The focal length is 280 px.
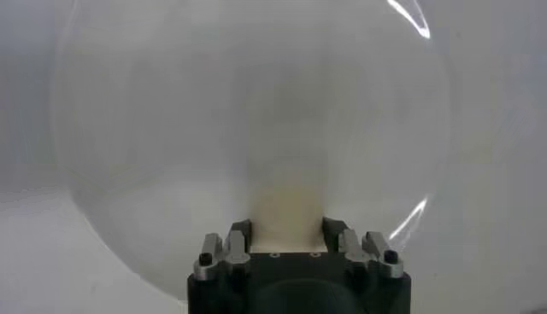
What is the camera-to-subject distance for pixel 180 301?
231mm

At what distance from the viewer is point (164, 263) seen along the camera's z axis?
22.4 cm

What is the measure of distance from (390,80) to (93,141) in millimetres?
246

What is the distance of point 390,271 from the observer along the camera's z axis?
14.7 centimetres

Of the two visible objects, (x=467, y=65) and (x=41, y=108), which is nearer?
(x=41, y=108)

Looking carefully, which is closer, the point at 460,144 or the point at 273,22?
the point at 273,22

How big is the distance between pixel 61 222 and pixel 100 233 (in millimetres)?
28

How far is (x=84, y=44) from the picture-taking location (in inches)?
7.40

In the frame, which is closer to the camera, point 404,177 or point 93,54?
point 93,54

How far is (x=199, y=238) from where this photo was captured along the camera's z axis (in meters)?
0.246

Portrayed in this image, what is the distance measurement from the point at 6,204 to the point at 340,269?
0.233 m

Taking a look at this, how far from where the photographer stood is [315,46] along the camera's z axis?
23.8 cm

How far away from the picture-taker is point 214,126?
224 millimetres

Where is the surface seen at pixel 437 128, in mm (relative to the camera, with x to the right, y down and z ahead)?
(154, -32, 266)

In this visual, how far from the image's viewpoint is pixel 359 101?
0.250 m

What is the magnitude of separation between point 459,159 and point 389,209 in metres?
0.098

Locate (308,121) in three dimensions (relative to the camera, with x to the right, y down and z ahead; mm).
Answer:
(28, -35, 240)

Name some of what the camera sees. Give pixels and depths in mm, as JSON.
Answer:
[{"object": "round white plate", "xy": [154, 128], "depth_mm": 213}]
